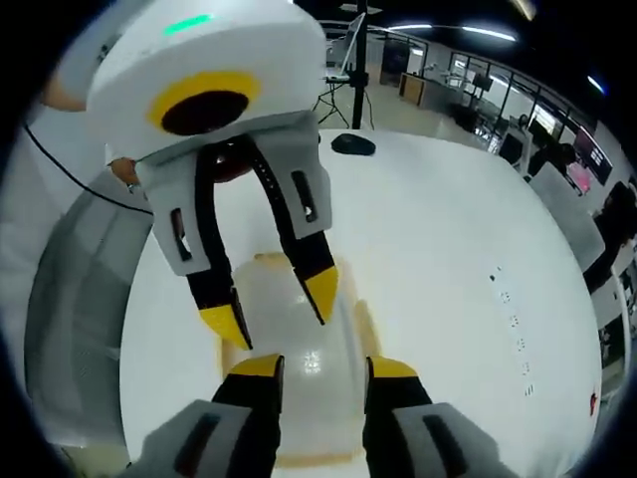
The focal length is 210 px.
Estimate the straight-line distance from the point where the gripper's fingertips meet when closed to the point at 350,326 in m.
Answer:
0.10

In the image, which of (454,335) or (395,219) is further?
(395,219)

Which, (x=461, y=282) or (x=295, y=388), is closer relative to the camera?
(x=295, y=388)

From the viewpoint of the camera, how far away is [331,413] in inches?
6.65

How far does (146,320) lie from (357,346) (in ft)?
0.94

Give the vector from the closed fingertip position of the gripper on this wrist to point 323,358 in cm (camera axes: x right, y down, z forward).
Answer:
(-0.7, 5.7, 7.6)

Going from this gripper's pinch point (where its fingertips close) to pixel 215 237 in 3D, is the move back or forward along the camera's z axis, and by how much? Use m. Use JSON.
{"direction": "back", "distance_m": 0.024}

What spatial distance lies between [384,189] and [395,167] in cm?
9.7

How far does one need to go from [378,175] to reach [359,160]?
0.06 meters

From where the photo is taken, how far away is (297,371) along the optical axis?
0.640 ft

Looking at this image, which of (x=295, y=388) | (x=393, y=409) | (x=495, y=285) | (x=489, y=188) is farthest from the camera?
(x=489, y=188)

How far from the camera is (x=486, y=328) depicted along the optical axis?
21.4 centimetres

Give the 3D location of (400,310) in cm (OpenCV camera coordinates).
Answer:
(9.8, 6.8, 23.5)

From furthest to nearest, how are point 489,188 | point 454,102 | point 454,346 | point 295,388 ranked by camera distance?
point 454,102 → point 489,188 → point 454,346 → point 295,388

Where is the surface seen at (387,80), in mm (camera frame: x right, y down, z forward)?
(1736, -4436, 3751)

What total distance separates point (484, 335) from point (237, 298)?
305mm

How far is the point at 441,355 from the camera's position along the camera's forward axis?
0.657 feet

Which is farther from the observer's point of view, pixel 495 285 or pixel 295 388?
pixel 495 285

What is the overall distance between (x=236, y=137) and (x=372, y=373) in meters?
0.14

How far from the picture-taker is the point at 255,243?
0.29 meters

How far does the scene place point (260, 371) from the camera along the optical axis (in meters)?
0.08

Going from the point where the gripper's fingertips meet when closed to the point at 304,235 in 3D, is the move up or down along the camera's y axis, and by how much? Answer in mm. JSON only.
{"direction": "up", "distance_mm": 65}

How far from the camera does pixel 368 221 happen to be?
1.034 ft

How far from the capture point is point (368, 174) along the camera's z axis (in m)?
0.39

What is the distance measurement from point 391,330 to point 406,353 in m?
0.03

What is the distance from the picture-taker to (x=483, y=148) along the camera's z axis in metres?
2.40

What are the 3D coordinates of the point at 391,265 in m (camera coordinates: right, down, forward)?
(0.097, 0.015, 0.271)
